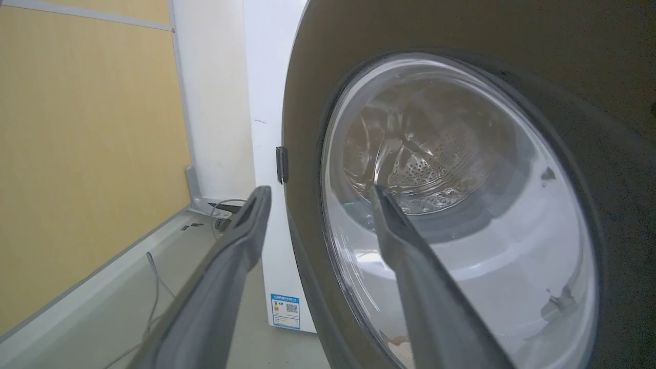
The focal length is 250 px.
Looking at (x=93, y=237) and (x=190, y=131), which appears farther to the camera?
(x=190, y=131)

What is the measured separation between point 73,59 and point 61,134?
192mm

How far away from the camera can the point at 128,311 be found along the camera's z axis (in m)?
0.687

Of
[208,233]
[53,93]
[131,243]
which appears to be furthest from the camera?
[208,233]

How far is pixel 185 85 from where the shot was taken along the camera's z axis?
972 mm

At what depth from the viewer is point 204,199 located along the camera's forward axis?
3.835ft

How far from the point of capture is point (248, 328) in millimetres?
648

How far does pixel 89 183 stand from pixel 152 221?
10.65 inches

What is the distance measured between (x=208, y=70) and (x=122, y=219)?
23.51 inches

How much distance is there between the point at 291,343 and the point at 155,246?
0.683 meters

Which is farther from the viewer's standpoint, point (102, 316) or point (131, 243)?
point (131, 243)

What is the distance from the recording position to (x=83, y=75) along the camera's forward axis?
24.84 inches

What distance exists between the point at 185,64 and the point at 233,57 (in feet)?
0.666

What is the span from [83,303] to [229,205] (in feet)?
1.910

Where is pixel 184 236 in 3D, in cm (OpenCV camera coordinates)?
(-57.9, 23.6, 102.4)

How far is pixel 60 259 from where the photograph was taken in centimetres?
62.6

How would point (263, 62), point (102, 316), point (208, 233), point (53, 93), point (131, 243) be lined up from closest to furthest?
point (263, 62), point (53, 93), point (102, 316), point (131, 243), point (208, 233)

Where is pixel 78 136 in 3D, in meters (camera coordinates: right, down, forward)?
(-0.659, -0.114, 0.643)

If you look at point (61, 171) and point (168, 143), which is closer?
point (61, 171)

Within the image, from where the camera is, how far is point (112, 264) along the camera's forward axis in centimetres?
78.3

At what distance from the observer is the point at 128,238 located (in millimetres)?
819

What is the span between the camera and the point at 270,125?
42.0cm

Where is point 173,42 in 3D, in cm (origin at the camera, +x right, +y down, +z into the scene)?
(-55.4, -50.3, 89.8)
